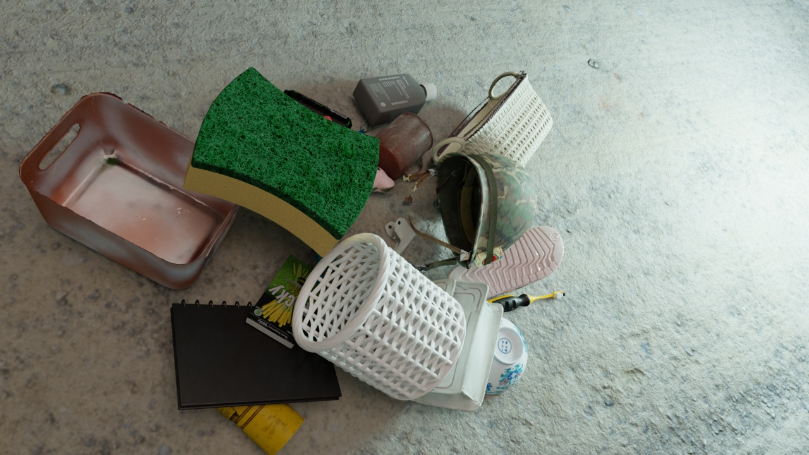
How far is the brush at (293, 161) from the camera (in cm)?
84.6
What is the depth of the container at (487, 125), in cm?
113.7
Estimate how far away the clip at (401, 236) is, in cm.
106.2
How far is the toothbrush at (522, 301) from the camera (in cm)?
109.8
